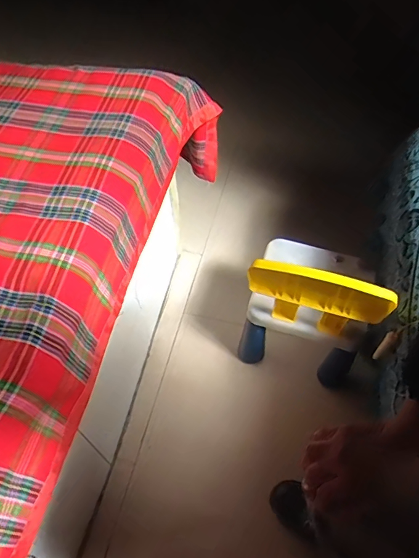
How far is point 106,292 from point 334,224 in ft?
2.118

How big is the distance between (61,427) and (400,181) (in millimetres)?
792

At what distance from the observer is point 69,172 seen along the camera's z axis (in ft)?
2.204

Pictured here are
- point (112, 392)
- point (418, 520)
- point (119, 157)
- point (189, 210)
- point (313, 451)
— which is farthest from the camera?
point (189, 210)

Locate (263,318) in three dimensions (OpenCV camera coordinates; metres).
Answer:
(0.115, 0.083, 0.896)

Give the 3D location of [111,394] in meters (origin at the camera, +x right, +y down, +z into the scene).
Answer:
(-0.229, 0.271, 0.990)

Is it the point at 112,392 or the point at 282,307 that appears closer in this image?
the point at 282,307

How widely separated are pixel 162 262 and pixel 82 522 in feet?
2.252

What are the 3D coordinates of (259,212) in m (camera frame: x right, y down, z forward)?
(0.142, -0.190, 1.210)

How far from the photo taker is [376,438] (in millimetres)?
440

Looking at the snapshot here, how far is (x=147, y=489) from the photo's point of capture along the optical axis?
0.929 m

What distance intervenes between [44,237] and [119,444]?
21.53 inches

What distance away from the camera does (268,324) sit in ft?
2.947

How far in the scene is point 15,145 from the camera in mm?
722

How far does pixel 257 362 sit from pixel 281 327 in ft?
0.716

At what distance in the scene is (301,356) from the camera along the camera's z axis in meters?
1.053

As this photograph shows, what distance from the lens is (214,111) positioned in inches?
38.06

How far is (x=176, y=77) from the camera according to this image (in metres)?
0.864

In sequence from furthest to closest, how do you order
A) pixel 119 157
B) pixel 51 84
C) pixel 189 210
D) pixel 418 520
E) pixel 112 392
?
pixel 189 210 > pixel 112 392 > pixel 51 84 > pixel 119 157 > pixel 418 520

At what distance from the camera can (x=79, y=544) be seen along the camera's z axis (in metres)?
0.827

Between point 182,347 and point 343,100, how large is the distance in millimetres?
722

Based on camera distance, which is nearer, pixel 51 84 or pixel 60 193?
pixel 60 193

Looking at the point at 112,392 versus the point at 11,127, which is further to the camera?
the point at 112,392
